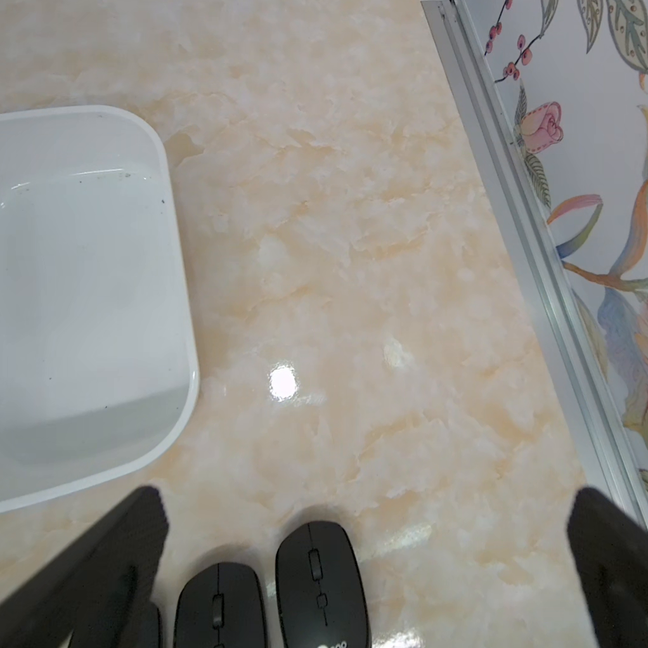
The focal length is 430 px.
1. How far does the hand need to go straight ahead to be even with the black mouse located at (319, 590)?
104 mm
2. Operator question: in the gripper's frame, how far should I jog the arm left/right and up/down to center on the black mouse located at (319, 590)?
33 mm to the left, 215 mm down
